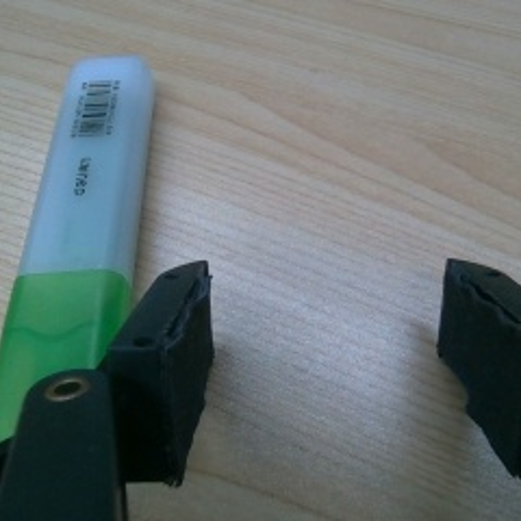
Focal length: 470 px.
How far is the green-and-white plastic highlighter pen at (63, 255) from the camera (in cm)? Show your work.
True span ≈ 2.6 cm
Opposite edges: (24, 245), (131, 272)
Apparent span = √((131 - 24)² + (272 - 245)²) = 110 px
Distance = focal length · true span / apparent span = 470 · 2.6 / 110 = 11.1 cm
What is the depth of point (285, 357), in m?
0.110
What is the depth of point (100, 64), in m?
0.142
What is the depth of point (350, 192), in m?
0.135
